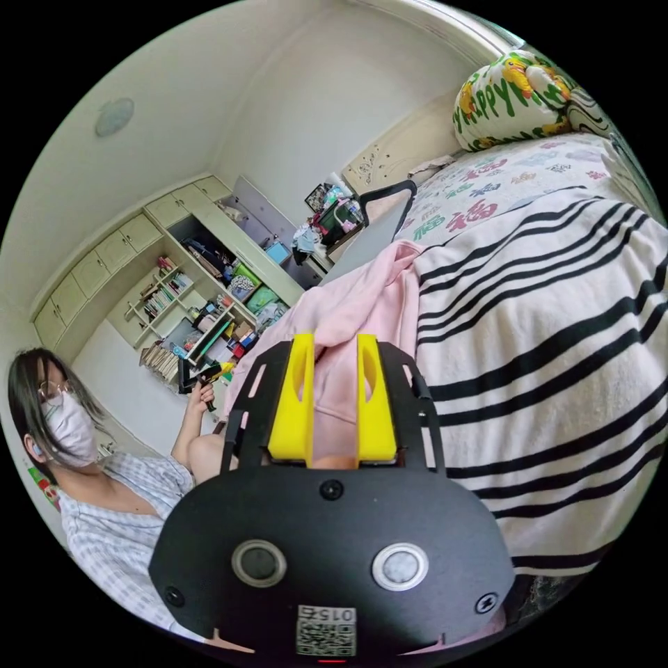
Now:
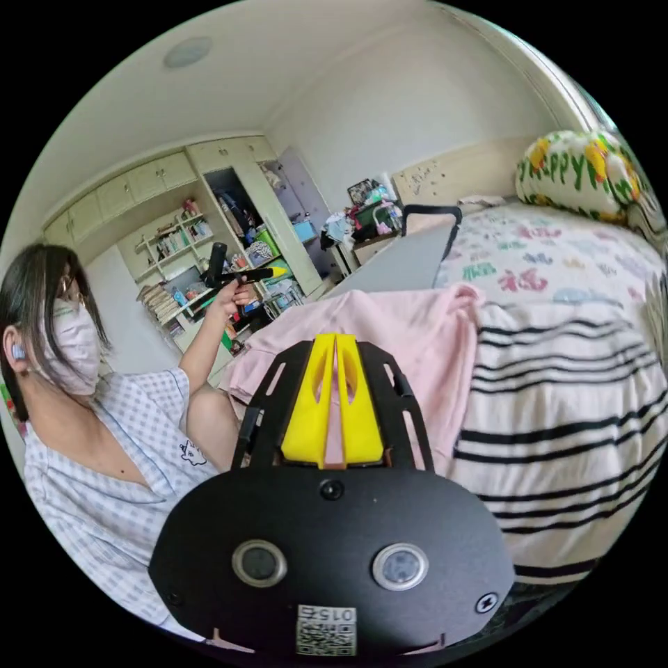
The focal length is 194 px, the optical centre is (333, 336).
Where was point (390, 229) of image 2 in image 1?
[355, 224]
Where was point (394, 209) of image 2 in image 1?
[353, 204]
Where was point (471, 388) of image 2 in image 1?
[418, 342]
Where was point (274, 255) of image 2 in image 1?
[256, 285]
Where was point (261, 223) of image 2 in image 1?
[234, 258]
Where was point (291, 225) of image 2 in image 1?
[264, 252]
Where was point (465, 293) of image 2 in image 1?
[405, 252]
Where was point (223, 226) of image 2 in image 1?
[200, 272]
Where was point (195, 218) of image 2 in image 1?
[173, 273]
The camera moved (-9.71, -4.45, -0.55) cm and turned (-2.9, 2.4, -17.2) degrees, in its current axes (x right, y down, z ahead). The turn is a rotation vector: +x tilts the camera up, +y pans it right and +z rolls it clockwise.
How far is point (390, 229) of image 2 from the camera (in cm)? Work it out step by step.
Match in image 1: (355, 224)
Lens distortion: too large to triangulate
Estimated depth ≈ 193.2 cm
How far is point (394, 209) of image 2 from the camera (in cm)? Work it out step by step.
Match in image 1: (353, 204)
Lens distortion: too large to triangulate
Estimated depth ≈ 182.3 cm
